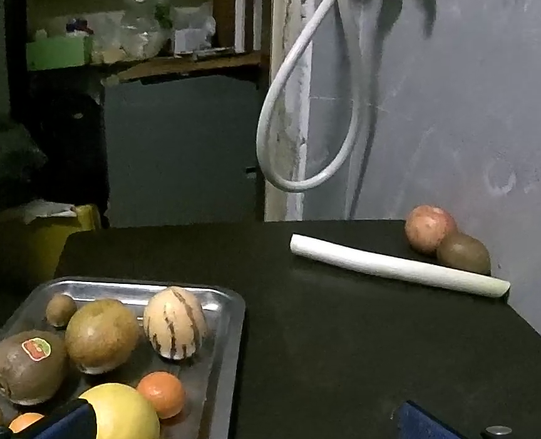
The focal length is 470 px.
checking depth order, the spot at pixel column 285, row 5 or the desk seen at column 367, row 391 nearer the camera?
the desk seen at column 367, row 391
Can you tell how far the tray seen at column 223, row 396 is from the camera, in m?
approx. 0.299 meters
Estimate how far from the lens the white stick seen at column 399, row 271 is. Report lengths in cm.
approx. 48.4 centimeters
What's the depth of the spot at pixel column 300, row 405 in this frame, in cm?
approx. 31.4 centimeters
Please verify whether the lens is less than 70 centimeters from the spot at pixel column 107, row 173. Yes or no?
no
